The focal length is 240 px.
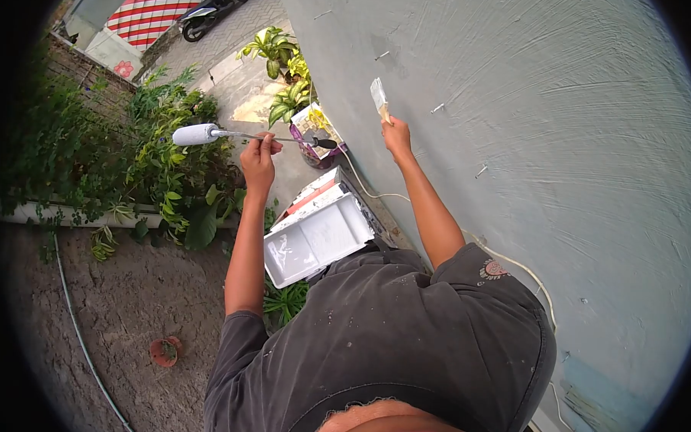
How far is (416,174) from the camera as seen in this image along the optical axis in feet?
1.612

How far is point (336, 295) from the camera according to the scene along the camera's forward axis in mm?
350

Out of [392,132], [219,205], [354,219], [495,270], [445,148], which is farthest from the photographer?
[219,205]

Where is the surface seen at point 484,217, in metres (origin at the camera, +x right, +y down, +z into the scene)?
(0.409, 0.008, 0.605)

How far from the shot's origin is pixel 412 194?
1.658 feet

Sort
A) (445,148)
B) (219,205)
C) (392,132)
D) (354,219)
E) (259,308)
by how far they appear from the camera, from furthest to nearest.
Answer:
(219,205) → (354,219) → (445,148) → (392,132) → (259,308)

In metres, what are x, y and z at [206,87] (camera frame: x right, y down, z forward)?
(-2.451, -2.191, 3.105)

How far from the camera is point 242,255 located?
44.0 cm

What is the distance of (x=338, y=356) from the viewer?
0.211 m

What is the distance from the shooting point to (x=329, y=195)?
718 mm

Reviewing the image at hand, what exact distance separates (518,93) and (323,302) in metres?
0.427

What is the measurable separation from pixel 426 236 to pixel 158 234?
1.908 metres

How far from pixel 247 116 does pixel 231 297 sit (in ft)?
9.734

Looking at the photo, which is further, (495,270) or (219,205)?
(219,205)

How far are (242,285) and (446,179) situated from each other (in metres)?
0.659

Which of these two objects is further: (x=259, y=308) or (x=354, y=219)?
(x=354, y=219)

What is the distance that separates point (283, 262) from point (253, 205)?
1.117 ft

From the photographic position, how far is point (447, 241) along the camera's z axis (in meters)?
0.452

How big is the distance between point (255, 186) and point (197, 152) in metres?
1.926

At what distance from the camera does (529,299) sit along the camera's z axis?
0.194 m

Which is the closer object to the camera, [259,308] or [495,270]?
[495,270]

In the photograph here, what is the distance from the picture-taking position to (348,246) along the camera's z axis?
66.9 cm

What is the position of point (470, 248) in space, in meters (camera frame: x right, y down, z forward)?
(0.214, 0.057, 0.363)
